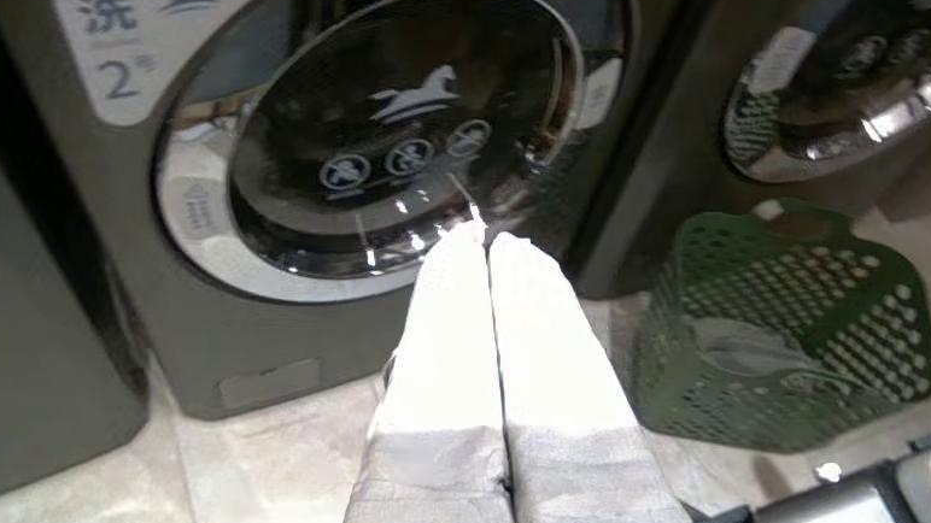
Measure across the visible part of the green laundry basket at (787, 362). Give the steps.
True size ≈ 42.6 cm
Endpoints: (772, 451), (815, 208)
Size in pixels = √((815 - 772)² + (451 - 208)²) = 247 px
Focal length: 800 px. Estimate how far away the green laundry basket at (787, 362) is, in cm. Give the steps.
Distance = focal length · true size / size in pixels = 800 · 42.6 / 247 = 138.0 cm
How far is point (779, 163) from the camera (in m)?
1.17
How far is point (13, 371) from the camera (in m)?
0.94
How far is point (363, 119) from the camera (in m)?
0.81
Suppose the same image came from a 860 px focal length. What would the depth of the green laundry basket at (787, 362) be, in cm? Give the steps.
Distance = focal length · true size / size in pixels = 860 · 42.6 / 247 = 148.3 cm
